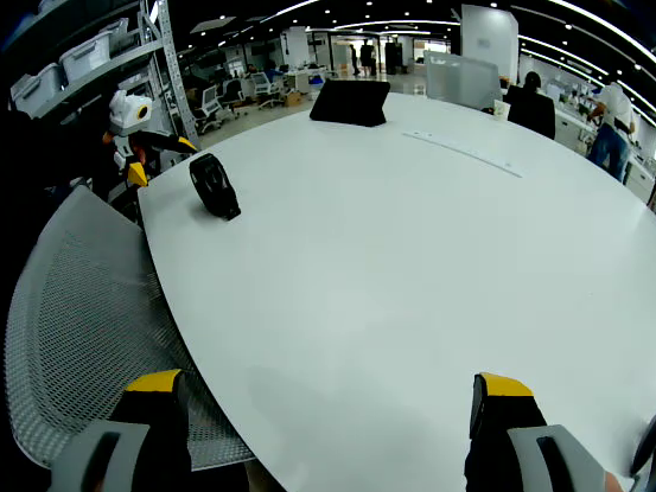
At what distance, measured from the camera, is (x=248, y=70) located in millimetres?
4063

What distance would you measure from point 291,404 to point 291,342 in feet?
0.184

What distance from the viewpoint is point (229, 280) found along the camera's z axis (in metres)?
0.261

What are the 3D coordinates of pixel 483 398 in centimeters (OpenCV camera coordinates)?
(6.3, 6.2, 7.3)

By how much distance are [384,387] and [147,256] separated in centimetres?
40.3

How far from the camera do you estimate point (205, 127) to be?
337.6 cm

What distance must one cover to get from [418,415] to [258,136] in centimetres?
66.0

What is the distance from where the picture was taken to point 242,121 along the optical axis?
3.396 m

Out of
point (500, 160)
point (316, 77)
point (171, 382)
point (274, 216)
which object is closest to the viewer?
point (171, 382)

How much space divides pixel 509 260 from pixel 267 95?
468.6cm

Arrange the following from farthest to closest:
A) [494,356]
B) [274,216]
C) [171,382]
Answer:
[274,216] → [494,356] → [171,382]

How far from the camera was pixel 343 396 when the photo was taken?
166 millimetres

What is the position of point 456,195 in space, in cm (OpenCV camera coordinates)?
(19.1, -7.7, 33.5)

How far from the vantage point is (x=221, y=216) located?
35.0 cm

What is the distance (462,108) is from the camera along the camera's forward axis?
738 mm

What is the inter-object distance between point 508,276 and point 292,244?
251 mm

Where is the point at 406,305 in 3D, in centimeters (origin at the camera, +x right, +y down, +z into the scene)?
(7.2, 5.4, 21.9)

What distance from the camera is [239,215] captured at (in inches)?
13.61

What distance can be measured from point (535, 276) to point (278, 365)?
291mm

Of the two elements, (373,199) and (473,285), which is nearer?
(473,285)

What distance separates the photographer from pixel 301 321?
217 mm

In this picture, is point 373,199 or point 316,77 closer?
point 373,199

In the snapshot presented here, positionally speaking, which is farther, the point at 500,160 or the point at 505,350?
the point at 500,160
